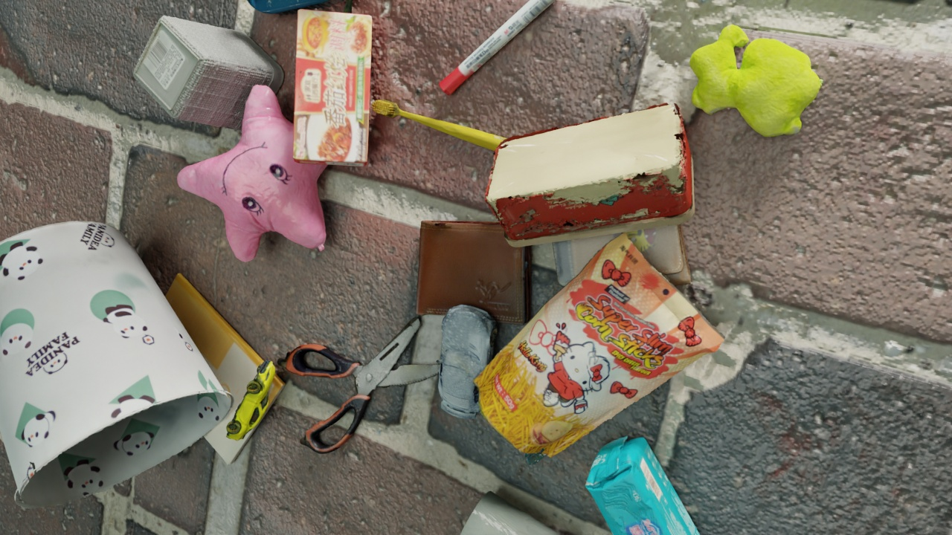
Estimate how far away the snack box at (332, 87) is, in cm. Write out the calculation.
Edges: (334, 11), (331, 164)
True size ≈ 15.6 cm
Size in the image = √((334 − 331)² + (164 − 11)²) = 153 px
Focal length ≈ 680 px
Distance = focal length × true size / size in the image = 680 × 15.6 / 153 = 69.3 cm
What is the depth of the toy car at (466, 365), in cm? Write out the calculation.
Edges: (469, 305), (460, 418)
True size ≈ 11.3 cm
Size in the image = √((469 − 460)² + (418 − 305)²) = 113 px
Distance = focal length × true size / size in the image = 680 × 11.3 / 113 = 68.0 cm
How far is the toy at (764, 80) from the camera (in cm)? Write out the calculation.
Edges: (691, 56), (809, 103)
True size ≈ 10.5 cm
Size in the image = √((809 − 691)² + (103 − 56)²) = 127 px
Distance = focal length × true size / size in the image = 680 × 10.5 / 127 = 56.2 cm
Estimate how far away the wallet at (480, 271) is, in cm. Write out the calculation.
Edges: (418, 271), (530, 271)
True size ≈ 11.2 cm
Size in the image = 530 − 418 = 112 px
Distance = focal length × true size / size in the image = 680 × 11.2 / 112 = 68.0 cm
